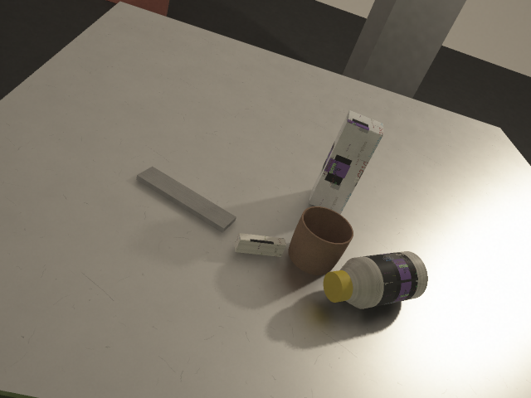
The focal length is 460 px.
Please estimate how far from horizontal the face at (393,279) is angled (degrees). 38 degrees.
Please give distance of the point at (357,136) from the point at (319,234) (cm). 12.1 centimeters.
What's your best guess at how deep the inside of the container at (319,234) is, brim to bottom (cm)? 4.6 centimeters.
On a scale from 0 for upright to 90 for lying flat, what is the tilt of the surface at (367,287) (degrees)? 34 degrees.
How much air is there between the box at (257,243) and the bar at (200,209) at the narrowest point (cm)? 2.1 centimeters.
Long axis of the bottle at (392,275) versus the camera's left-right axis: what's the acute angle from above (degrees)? 25 degrees.
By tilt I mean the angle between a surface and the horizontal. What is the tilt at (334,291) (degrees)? 90 degrees.
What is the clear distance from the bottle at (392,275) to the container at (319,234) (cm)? 0.9 centimeters.
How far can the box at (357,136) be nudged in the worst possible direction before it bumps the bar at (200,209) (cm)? 11.8 centimeters.
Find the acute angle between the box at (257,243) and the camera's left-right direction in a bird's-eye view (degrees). 9 degrees.
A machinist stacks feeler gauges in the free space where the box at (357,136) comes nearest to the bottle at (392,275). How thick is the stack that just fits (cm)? 9.8 centimeters.
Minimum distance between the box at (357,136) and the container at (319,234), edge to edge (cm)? 7.0 centimeters.
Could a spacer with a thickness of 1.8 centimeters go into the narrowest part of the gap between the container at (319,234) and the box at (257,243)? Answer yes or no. No.
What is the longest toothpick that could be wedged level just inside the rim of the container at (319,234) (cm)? 5.5 centimeters.
